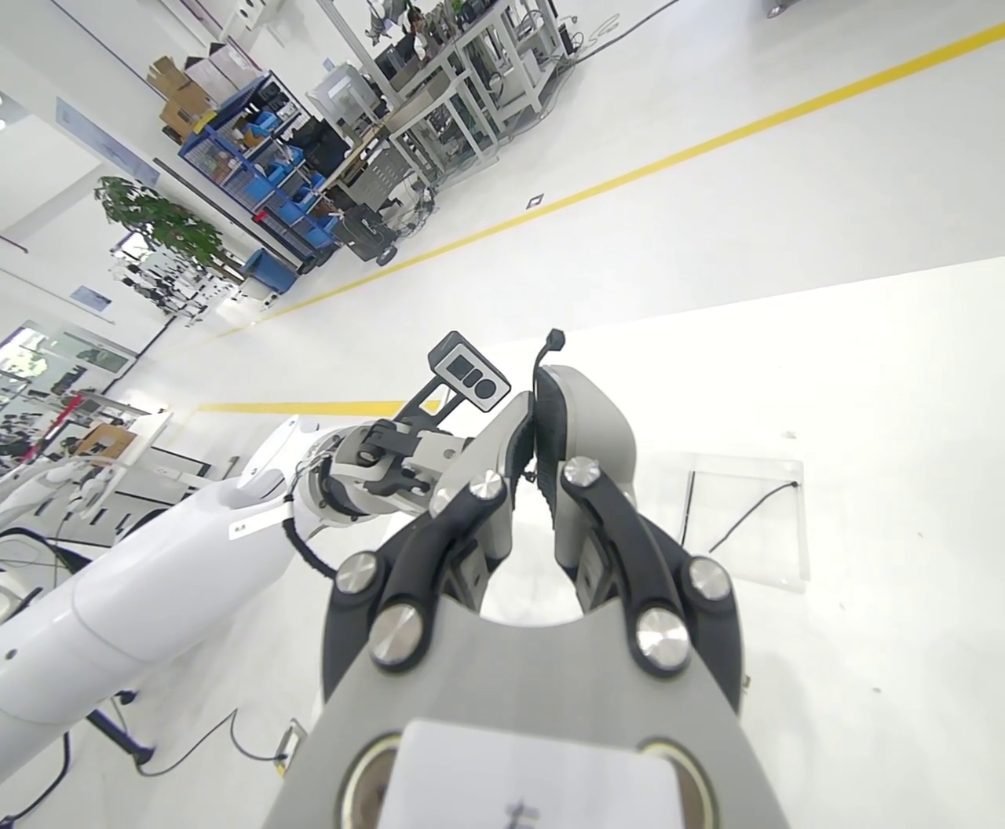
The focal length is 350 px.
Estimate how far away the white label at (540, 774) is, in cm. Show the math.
True span ≈ 3.6 cm
Opposite edges: (392, 774), (675, 774)
Span in pixels = 675 − 392 = 283 px
Distance = focal length × true span ÷ span in pixels = 350 × 3.6 ÷ 283 = 4.5 cm
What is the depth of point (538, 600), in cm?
37.1
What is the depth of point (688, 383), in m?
0.421
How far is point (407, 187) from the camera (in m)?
4.031
